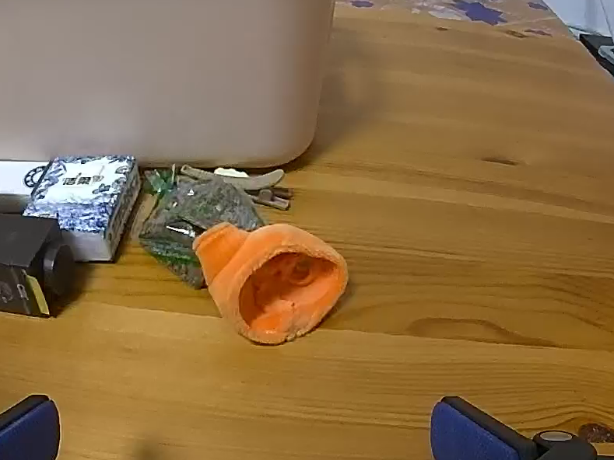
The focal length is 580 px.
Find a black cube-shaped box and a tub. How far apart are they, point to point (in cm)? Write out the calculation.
Black cube-shaped box: at (16, 266), depth ~ 22.5 cm
Tub: at (102, 49), depth ~ 25.6 cm
Offset across the image ~ 10.7 cm
Depth offset = 25.6 - 22.5 = 3.1 cm
Total distance = sqrt(offset across the image**2 + depth offset**2) = sqrt(10.7**2 + 3.1**2) = 11.1 cm
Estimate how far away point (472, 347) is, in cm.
23.2
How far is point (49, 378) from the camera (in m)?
0.221
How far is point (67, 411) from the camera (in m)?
0.210
